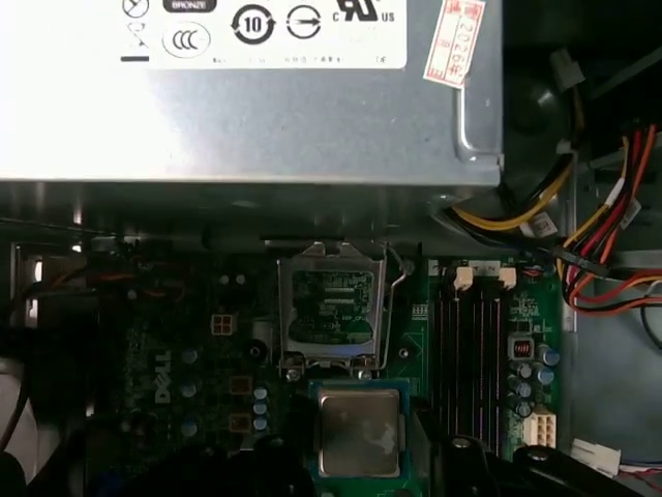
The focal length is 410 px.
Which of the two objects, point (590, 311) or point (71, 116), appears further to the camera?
point (590, 311)

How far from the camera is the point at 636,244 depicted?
213 millimetres

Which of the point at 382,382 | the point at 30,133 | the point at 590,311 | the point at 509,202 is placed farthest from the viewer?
the point at 509,202

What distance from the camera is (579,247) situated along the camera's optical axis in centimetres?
17.4

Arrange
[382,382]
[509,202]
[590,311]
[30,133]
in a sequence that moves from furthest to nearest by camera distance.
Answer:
[509,202]
[590,311]
[382,382]
[30,133]

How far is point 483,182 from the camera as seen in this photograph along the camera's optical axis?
0.217 ft

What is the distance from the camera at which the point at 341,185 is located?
68mm

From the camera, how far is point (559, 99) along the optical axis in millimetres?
218

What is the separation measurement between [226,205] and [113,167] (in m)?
0.033

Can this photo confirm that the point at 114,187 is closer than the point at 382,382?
Yes

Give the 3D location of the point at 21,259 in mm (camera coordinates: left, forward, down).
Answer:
(129, 168, 2)

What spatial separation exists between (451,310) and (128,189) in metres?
0.167

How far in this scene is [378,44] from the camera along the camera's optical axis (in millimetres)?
66

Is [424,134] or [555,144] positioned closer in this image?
[424,134]

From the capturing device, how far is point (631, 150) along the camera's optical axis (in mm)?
170

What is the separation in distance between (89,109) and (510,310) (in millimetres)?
200

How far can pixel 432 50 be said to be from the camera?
66 millimetres

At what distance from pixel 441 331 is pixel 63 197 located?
17.1cm

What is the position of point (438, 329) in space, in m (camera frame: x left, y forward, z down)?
(-0.054, 0.205, 0.038)

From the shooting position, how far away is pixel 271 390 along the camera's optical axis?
0.203 meters

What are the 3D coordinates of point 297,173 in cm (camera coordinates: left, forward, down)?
(0.5, 6.6, -1.3)

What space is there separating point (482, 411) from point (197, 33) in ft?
0.665

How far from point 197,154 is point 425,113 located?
37 mm
